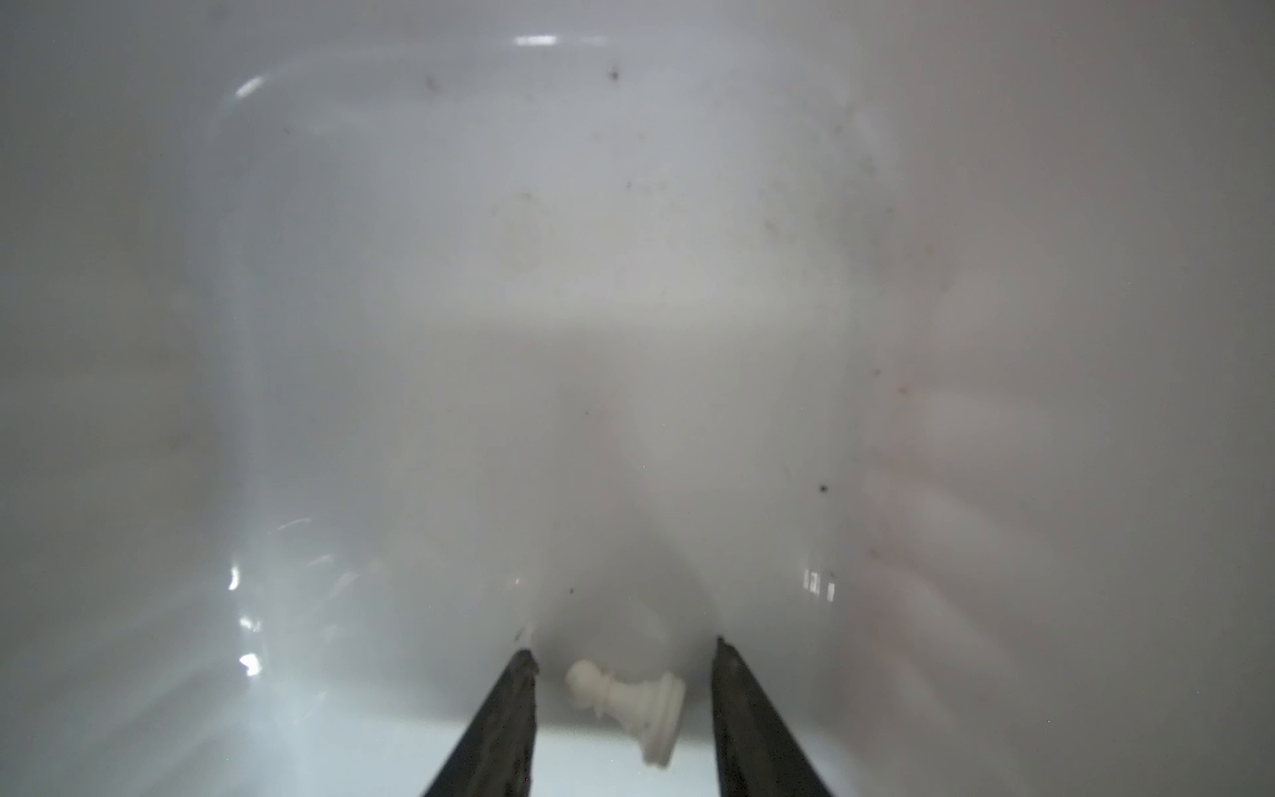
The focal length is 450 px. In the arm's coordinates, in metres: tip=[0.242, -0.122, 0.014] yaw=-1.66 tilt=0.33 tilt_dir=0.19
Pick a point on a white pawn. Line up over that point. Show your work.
White pawn: at (625, 701)
Going straight down, the gripper lands at: (624, 658)
Gap right in the picture ≈ 0.000 m
Gap up in the picture ≈ -0.008 m
Picture right, in the arm's axes = (cos(yaw), sin(yaw)) = (cos(-1.66), sin(-1.66)) = (-0.089, -0.996)
Picture up, in the arm's axes = (-sin(yaw), cos(yaw)) = (0.996, -0.089)
Move = gap right · picture right + gap up · picture up = 0.000 · (-0.089, -0.996) + (-0.008) · (0.996, -0.089) = (-0.008, 0.001) m
Target = tip + move = (0.242, -0.122) + (-0.008, 0.001) = (0.234, -0.121) m
Length of the move = √((-0.008)² + 0.001²) = 0.008 m
Lined up before moving (within 0.02 m)? 0.008 < 0.02, so yes
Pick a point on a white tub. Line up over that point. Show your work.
White tub: at (414, 275)
Going straight down, the gripper lands at: (624, 658)
Gap right in the picture ≈ -0.041 m
Gap up in the picture ≈ 0.077 m
Picture right, in the arm's axes = (cos(yaw), sin(yaw)) = (cos(-1.66), sin(-1.66)) = (-0.089, -0.996)
Picture up, in the arm's axes = (-sin(yaw), cos(yaw)) = (0.996, -0.089)
Move = gap right · picture right + gap up · picture up = -0.041 · (-0.089, -0.996) + 0.077 · (0.996, -0.089) = (0.080, 0.034) m
Target = tip + move = (0.242, -0.122) + (0.080, 0.034) = (0.322, -0.088) m
Length of the move = √(0.080² + 0.034²) = 0.087 m
Lined up before moving (within 0.02 m)? 0.087 ≥ 0.02, so no
